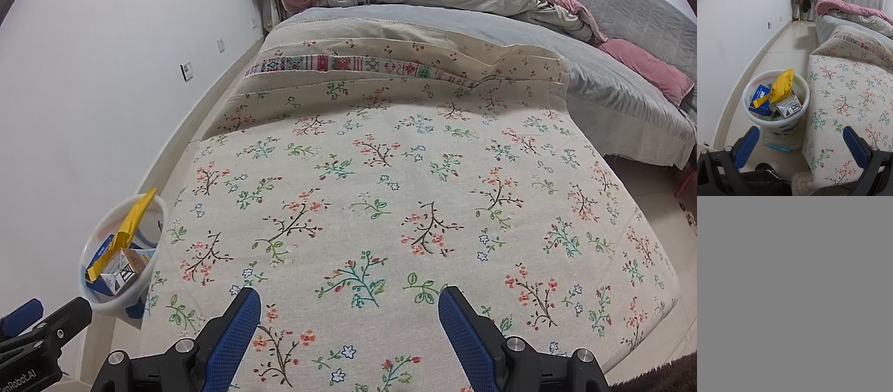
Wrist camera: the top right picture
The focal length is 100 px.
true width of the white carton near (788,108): 0.036 m
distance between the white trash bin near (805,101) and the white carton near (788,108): 0.050 m
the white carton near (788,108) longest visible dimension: 0.050 m
